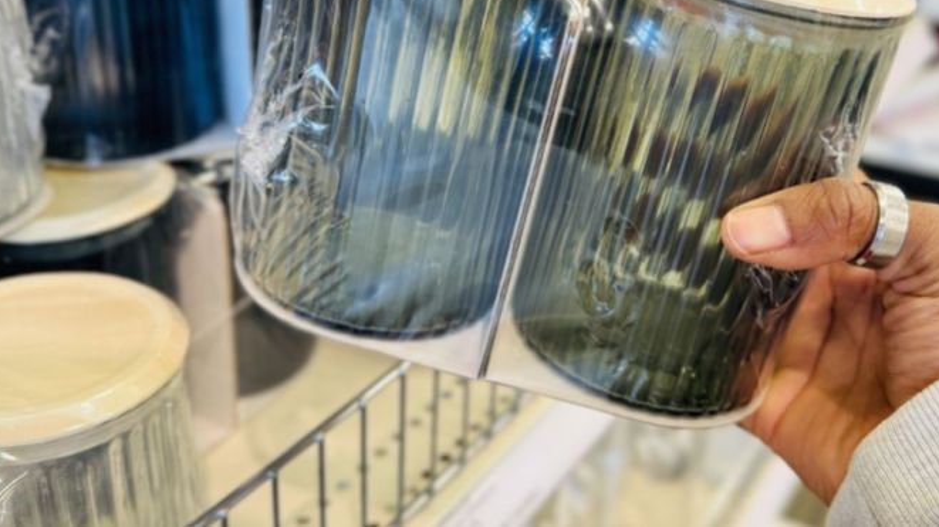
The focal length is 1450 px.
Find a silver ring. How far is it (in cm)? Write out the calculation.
Pixel: (885, 227)
Edge pixels: (875, 267), (895, 188)
Size in pixels = sqrt((895 - 875)^2 + (267 - 188)^2) = 81 px
True size: about 2.2 cm
Distance from the camera = focal length * true size / size in pixels = 1450 * 2.2 / 81 = 39.4 cm
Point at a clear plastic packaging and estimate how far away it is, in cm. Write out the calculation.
Pixel: (540, 121)
Edge pixels: (262, 81), (853, 161)
Size in pixels = sqrt((853 - 262)^2 + (161 - 81)^2) = 596 px
True size: about 15.4 cm
Distance from the camera = focal length * true size / size in pixels = 1450 * 15.4 / 596 = 37.5 cm
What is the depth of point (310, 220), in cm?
38.4
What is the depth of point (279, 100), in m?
0.38
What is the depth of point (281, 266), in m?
0.39
